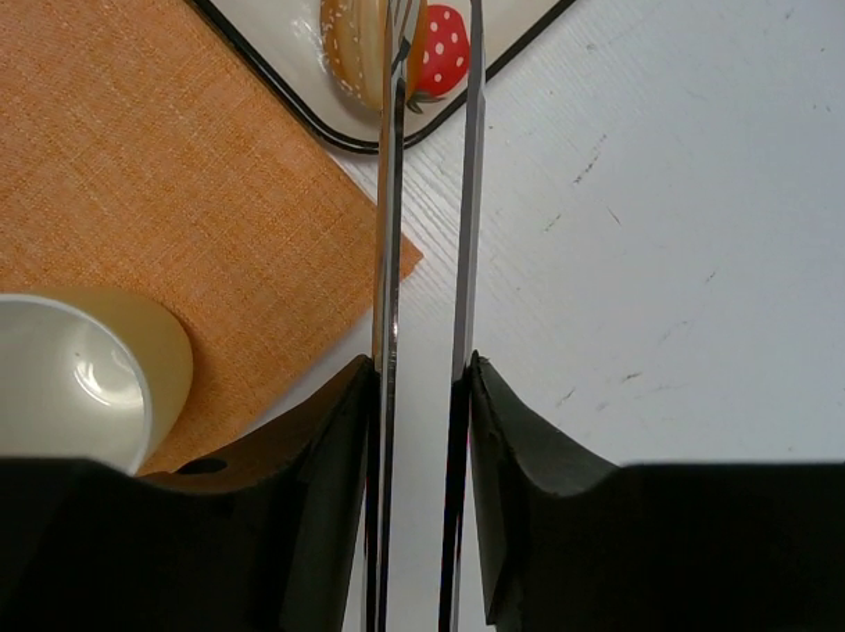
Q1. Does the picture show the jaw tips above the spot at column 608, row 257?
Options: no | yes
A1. no

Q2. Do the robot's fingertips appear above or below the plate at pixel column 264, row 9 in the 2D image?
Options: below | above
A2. below

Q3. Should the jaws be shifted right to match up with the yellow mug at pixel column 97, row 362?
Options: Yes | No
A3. No

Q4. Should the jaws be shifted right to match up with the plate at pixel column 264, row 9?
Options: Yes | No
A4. No

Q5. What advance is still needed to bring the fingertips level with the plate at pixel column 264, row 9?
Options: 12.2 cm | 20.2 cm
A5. 20.2 cm

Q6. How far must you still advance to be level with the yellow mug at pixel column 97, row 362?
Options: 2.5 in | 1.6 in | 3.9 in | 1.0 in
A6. 2.5 in

